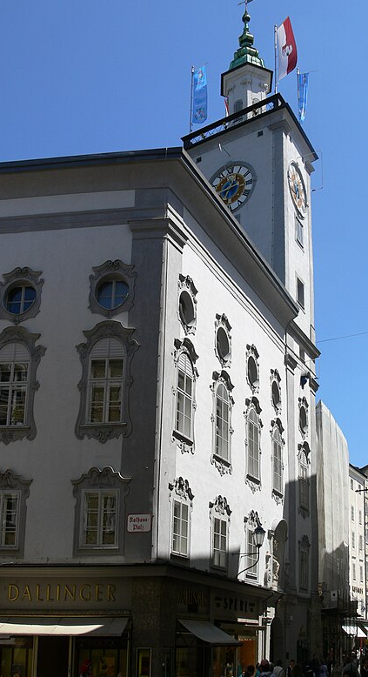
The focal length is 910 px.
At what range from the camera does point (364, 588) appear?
75.0 meters

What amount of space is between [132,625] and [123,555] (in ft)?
5.81

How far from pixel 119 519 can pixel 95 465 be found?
1.63m

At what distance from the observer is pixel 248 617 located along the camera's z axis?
32391 millimetres

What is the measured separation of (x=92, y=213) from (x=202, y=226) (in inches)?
181

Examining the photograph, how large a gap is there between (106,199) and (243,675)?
1700 cm

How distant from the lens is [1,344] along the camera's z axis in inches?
1058

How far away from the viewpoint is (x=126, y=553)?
23965 millimetres

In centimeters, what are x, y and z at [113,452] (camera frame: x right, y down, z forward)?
(-194, 312, 2504)

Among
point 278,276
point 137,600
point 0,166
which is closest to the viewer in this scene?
point 137,600

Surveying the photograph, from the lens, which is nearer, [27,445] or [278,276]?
[27,445]

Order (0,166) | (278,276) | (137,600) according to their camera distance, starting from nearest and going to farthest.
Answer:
1. (137,600)
2. (0,166)
3. (278,276)

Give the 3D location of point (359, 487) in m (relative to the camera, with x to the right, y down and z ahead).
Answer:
(15.03, 12.76, 77.86)

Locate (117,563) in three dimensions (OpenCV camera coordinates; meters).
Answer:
(-1.75, 5.88, 23.83)

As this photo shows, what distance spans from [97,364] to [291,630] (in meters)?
17.9

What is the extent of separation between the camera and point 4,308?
27.2 m

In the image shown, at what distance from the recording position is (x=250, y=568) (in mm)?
32941

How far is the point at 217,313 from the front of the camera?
3164 centimetres

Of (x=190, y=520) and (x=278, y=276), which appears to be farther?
(x=278, y=276)

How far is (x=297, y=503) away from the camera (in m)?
40.1

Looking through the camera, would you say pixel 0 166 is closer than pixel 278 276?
Yes

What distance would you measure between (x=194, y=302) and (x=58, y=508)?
26.5ft

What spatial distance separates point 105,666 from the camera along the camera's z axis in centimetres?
2363
